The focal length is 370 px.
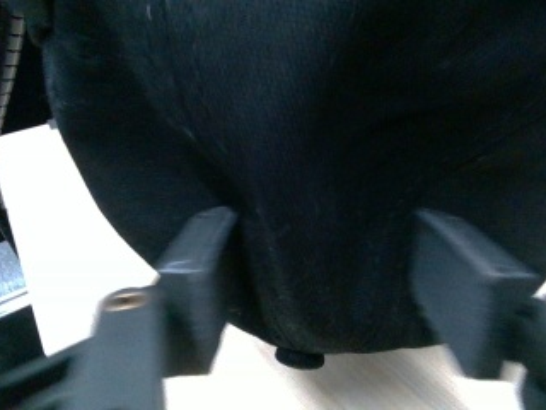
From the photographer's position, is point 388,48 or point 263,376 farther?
point 263,376

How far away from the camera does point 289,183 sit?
0.301 ft

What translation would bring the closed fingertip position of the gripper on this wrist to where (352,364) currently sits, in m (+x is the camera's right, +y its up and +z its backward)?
(0.028, -0.076, -0.077)

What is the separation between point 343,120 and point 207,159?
33mm

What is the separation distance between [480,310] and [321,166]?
0.045 meters

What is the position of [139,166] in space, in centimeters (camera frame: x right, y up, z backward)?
(-3.2, 0.9, -9.1)

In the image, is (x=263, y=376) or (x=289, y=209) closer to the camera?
(x=289, y=209)

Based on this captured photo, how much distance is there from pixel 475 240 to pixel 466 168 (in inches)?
0.71

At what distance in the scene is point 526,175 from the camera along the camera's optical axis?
84 mm

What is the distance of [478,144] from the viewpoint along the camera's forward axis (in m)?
0.079

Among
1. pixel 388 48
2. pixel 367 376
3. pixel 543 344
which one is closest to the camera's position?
pixel 543 344

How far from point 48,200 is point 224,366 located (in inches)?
10.84

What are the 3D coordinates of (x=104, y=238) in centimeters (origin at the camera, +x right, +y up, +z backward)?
(-13.8, -2.7, -30.9)

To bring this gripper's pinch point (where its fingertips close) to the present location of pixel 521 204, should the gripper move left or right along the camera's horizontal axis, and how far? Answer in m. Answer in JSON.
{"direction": "right", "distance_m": 0.047}

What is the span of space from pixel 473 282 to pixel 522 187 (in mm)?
35

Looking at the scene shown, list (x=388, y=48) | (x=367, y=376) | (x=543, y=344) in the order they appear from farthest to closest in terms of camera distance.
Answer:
(x=367, y=376) → (x=388, y=48) → (x=543, y=344)

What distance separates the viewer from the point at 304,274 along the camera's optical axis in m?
0.096

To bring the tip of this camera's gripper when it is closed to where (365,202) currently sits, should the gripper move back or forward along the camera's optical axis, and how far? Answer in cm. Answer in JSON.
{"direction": "back", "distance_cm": 2.8}

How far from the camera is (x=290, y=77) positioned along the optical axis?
82 mm

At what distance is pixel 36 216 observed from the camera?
348 mm

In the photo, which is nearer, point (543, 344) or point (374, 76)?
point (543, 344)

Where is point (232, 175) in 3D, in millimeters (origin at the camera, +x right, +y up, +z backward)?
(-9, 6, -81)

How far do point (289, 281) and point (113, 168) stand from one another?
0.051 metres

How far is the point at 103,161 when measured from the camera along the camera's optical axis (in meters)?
0.092

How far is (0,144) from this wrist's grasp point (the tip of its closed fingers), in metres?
0.570

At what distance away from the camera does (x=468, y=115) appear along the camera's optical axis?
76 millimetres

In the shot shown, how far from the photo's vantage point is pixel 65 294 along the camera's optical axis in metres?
0.259
